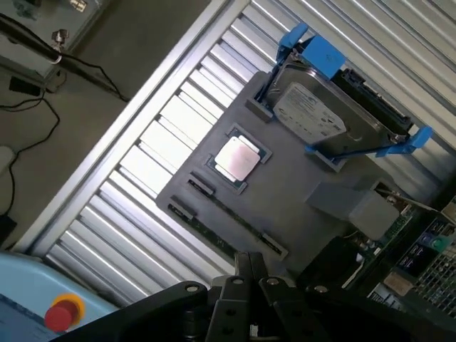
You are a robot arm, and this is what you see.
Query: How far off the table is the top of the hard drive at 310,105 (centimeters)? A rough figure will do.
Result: 15 cm
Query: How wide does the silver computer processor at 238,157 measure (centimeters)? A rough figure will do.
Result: 4 cm
